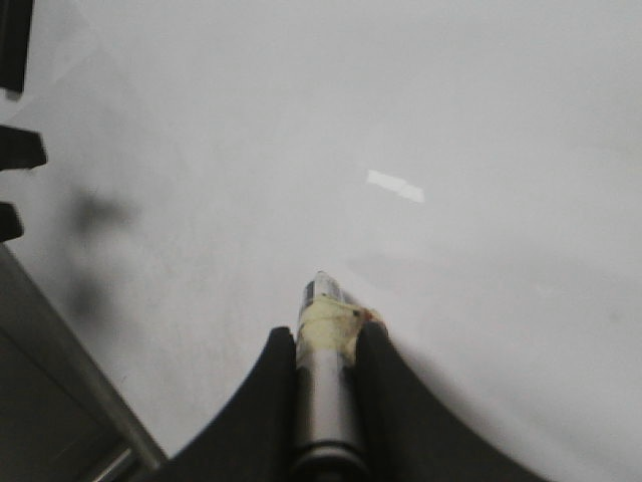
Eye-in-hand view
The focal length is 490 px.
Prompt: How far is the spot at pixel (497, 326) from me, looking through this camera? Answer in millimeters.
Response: approx. 184 mm

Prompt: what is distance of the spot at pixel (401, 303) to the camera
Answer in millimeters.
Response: approx. 212 mm

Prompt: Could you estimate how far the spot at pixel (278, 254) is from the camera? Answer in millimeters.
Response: approx. 267 mm

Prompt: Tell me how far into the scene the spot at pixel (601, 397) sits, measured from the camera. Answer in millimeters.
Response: approx. 159 mm

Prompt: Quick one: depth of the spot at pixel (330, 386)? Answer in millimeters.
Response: approx. 92 mm

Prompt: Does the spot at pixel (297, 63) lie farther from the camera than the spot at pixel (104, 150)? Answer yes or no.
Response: no

